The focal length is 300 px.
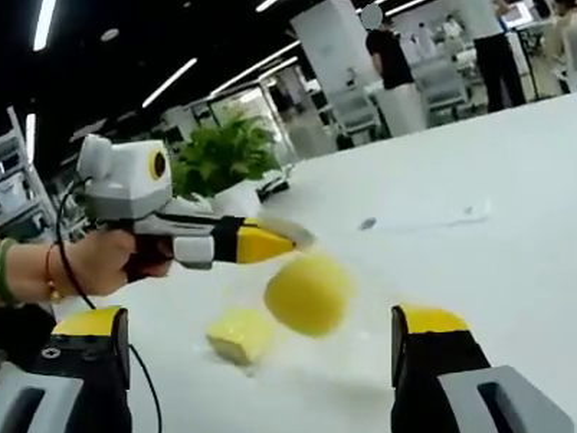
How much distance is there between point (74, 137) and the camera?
454.6 cm

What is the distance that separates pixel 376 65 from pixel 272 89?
3222mm

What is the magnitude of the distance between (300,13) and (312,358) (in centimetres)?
585.0

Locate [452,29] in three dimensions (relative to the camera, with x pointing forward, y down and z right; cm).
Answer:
(423.9, -329.9, 316.9)

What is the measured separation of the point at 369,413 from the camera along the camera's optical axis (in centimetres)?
25.4

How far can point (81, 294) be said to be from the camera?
8.85 inches

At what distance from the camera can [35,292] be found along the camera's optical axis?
0.216 metres

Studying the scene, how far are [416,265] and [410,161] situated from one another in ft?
1.515

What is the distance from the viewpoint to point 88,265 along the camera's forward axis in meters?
0.224

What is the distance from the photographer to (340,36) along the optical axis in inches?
186.23

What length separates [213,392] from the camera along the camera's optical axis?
0.359 m

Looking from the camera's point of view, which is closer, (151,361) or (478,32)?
(151,361)

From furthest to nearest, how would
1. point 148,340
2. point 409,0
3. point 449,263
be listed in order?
point 409,0 > point 148,340 > point 449,263

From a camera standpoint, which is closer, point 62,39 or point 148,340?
point 148,340

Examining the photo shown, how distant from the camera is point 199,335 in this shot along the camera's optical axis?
0.495 meters

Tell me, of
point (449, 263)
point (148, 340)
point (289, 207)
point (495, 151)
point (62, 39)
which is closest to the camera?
point (449, 263)

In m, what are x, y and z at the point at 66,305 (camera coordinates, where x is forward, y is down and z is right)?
(0.864, 0.360, -0.793)

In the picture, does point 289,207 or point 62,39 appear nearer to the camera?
point 289,207

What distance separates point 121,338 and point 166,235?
148 millimetres

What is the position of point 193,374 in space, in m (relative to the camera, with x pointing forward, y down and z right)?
(0.404, 0.247, -0.137)

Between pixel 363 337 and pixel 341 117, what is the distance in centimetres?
367.6

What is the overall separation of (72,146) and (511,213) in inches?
245.72

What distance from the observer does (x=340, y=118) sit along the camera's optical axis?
372.4 centimetres
